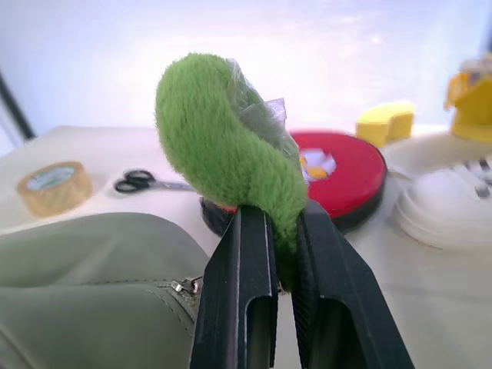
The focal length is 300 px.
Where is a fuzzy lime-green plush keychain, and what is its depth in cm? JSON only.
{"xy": [223, 145], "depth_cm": 7.9}
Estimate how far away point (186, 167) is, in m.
0.082
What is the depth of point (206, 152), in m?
0.079
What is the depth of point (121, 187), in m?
0.477
